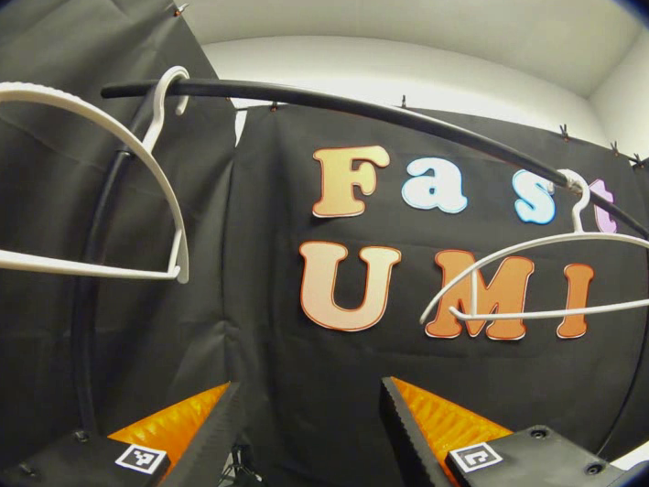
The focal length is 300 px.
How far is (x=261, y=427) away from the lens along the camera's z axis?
0.875 metres

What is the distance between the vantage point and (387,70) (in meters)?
1.573

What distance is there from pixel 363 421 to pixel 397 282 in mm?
543

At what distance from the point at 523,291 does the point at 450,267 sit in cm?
27.6

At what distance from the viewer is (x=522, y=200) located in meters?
0.895

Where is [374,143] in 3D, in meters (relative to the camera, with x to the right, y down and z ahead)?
(0.207, -0.463, 1.119)

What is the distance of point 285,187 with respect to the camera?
113.8cm

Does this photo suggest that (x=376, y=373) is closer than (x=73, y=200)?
No

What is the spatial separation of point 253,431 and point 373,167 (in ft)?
4.116

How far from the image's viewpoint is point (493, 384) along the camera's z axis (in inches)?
28.19

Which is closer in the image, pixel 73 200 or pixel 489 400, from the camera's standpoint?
pixel 73 200

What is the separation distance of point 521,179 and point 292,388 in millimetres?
1216

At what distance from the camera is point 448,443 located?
0.251 feet

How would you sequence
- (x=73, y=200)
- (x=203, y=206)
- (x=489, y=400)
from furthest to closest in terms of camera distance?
(x=203, y=206)
(x=489, y=400)
(x=73, y=200)

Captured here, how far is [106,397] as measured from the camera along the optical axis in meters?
0.469

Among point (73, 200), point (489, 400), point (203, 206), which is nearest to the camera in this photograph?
point (73, 200)

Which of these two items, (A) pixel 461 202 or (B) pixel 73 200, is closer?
(B) pixel 73 200

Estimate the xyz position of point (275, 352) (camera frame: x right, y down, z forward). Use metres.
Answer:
(-0.174, 0.443, 0.968)

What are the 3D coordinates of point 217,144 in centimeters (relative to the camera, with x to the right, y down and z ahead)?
(-42.1, -45.2, 105.0)

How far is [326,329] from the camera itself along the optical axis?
0.943 m

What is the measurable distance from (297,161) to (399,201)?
45.2 centimetres

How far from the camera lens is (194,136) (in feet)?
2.914

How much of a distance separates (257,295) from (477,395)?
0.858 metres
